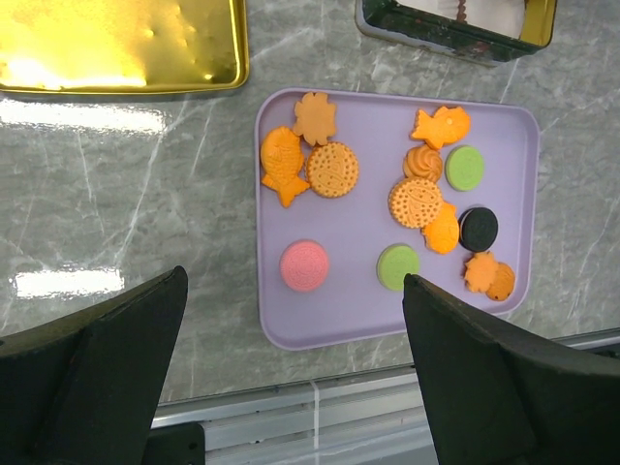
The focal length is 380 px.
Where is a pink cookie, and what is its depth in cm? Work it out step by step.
Location: (304, 262)
Opposite edges: (304, 240), (304, 292)
Size in the image = 292 − 240 = 52 px
True size ≈ 4.5 cm
Distance = focal length × true size / size in the image = 380 × 4.5 / 52 = 32.9 cm
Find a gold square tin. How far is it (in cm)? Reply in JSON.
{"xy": [61, 46], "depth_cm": 25.2}
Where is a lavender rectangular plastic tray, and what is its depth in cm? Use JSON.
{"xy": [352, 307], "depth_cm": 35.7}
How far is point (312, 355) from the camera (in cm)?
35.3
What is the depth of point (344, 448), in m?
0.38
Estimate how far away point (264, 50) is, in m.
0.30
